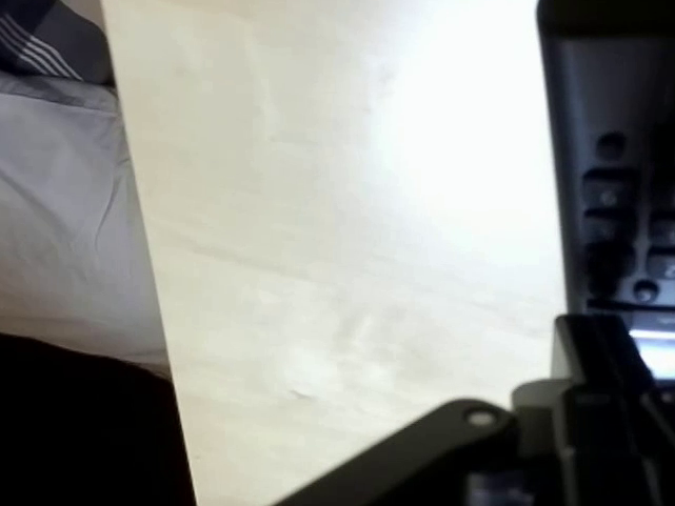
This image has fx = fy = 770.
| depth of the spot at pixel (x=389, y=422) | 11.2 in |
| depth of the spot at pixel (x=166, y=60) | 7.3 in |
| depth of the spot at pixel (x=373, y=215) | 8.0 in |
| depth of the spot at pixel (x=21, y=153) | 30.6 in |
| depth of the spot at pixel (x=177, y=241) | 9.3 in |
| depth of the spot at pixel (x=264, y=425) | 12.3 in |
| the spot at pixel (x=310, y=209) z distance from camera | 8.3 in |
